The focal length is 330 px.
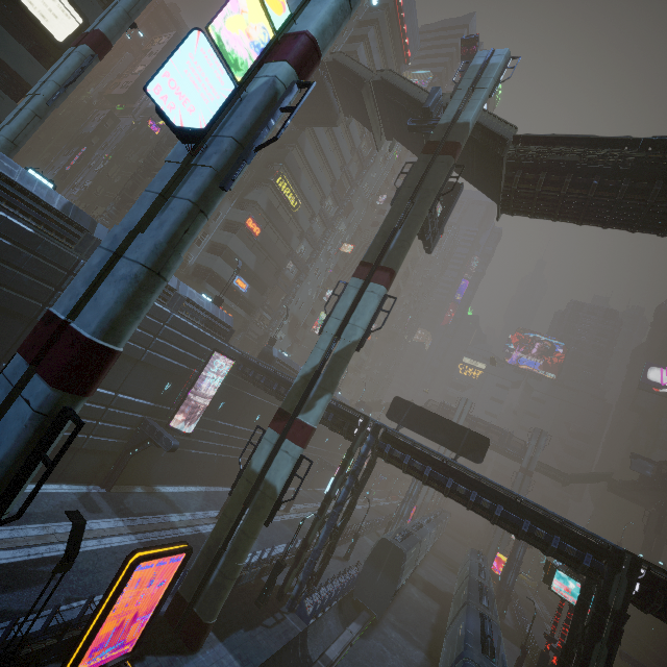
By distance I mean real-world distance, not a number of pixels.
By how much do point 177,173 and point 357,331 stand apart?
35.2 ft

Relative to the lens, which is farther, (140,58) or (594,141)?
(140,58)

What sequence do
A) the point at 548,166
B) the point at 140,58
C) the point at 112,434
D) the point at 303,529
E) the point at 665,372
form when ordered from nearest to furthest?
the point at 548,166, the point at 112,434, the point at 303,529, the point at 140,58, the point at 665,372

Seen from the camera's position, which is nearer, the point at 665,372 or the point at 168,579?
the point at 168,579

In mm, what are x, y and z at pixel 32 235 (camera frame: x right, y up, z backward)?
(-13573, 4446, -15055)

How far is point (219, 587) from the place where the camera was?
14.3 metres

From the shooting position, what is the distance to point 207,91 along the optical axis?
754 cm

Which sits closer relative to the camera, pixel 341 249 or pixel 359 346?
pixel 359 346

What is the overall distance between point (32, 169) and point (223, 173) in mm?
14926

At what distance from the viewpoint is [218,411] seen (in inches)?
1130

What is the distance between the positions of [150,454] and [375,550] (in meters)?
18.4

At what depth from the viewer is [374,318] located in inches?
674

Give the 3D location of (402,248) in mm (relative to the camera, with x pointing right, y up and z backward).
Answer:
(3718, 4557, -17891)

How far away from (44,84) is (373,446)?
2657 cm

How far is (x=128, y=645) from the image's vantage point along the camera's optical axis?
36.2ft

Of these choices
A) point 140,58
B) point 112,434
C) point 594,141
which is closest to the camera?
point 594,141

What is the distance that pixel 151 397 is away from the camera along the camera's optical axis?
23.0m

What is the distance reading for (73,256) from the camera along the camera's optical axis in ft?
54.3

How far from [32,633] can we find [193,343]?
15862 millimetres

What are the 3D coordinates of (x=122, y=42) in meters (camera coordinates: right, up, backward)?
(-37.26, 51.42, -58.88)

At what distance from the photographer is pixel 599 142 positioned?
1748 cm

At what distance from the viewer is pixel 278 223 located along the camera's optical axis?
40.2 metres

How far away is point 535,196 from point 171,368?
84.6 feet
